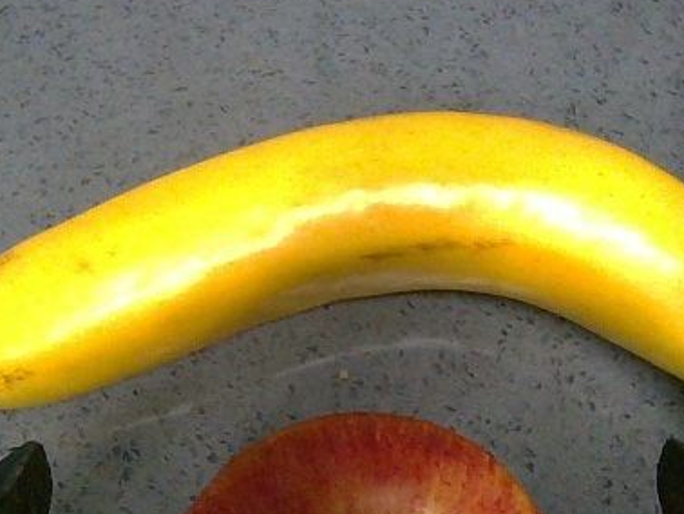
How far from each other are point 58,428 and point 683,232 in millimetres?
144

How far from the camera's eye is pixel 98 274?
148 mm

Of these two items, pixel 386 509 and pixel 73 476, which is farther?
pixel 73 476

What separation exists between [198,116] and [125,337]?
87 millimetres

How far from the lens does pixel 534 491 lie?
0.528 ft

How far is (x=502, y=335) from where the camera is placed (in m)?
0.18

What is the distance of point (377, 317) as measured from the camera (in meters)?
0.18

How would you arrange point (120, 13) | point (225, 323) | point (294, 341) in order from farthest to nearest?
point (120, 13) > point (294, 341) > point (225, 323)

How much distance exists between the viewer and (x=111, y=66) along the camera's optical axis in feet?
0.73

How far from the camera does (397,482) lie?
3.90 inches

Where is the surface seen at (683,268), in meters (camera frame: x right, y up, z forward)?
(0.068, -0.003, 0.150)

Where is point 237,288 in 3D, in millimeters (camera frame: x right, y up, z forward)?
(-22, -7, 151)

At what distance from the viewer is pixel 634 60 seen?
22.2 cm

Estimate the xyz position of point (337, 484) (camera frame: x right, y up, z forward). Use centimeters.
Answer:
(-0.1, -3.2, 9.9)

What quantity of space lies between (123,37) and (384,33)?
8.3 cm

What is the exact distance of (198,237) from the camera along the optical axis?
151 mm

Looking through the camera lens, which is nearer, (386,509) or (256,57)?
(386,509)

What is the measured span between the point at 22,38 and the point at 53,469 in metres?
0.14

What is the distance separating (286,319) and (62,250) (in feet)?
0.19

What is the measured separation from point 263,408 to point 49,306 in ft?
0.18

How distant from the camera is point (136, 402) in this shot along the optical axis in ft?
0.55

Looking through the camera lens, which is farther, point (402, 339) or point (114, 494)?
point (402, 339)

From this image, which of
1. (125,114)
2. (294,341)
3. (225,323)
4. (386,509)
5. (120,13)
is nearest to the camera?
(386,509)
